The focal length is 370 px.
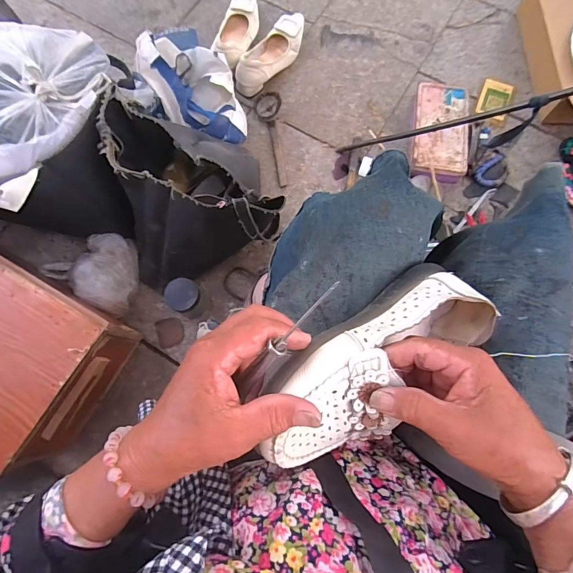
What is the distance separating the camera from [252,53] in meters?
0.89

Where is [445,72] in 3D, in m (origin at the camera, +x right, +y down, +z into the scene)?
(0.393, -0.529, 0.906)

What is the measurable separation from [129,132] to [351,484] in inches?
26.61

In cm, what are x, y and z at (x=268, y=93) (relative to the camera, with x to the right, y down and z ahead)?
(-4.2, -45.3, 86.1)

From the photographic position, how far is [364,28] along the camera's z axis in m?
0.93

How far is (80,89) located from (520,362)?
2.337 feet

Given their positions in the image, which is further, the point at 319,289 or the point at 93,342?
the point at 93,342

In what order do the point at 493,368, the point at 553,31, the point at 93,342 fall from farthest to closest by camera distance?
the point at 553,31
the point at 93,342
the point at 493,368

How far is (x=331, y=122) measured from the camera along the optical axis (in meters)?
0.88

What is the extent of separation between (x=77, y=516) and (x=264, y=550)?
0.11m

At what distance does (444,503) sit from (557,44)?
0.96m

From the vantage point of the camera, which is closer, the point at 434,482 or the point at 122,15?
the point at 434,482

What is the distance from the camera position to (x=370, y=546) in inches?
8.54

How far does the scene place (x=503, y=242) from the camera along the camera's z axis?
1.180ft

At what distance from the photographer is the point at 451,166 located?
2.610 ft

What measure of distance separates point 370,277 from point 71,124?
1.781ft

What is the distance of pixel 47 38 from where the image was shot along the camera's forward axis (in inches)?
23.56

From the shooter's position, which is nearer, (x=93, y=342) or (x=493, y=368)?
(x=493, y=368)

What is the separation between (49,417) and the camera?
0.55 m

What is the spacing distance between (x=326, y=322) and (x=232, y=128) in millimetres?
636

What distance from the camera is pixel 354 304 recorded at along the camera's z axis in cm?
33.4

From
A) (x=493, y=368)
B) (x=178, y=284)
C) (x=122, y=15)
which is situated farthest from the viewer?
(x=122, y=15)

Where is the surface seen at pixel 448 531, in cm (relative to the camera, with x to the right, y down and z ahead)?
(12.1, 18.4, 27.7)
